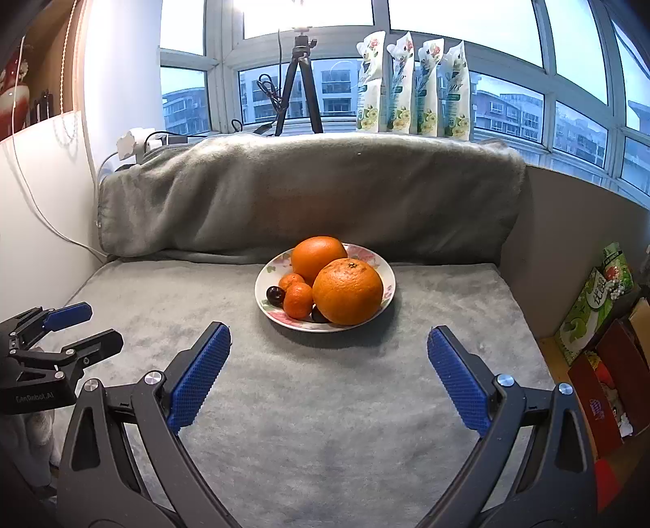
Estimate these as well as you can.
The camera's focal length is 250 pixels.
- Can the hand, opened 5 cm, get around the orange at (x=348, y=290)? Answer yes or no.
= No
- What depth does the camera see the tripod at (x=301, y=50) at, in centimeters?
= 32.9
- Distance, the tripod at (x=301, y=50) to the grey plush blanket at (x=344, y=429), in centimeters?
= 54.1
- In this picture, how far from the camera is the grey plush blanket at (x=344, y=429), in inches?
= 7.1
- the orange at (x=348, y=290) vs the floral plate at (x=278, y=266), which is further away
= floral plate
